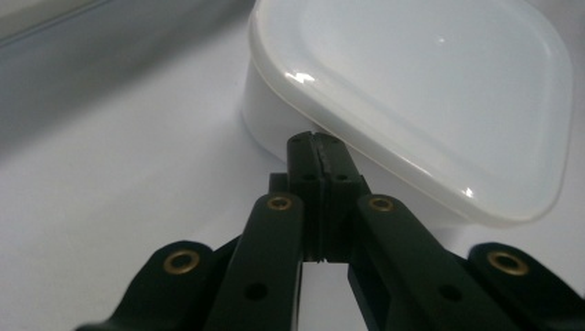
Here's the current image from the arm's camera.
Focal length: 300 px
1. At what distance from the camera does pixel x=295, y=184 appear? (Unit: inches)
Approx. 3.4 in.
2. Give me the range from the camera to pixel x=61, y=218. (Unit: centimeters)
Approx. 11.9 cm.
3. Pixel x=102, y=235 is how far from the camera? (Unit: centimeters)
Approx. 12.1 cm.
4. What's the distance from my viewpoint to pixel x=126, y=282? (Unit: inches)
Approx. 4.7 in.
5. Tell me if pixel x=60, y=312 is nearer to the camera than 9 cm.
No.
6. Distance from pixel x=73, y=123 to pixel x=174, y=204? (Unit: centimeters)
Approx. 5.7 cm.
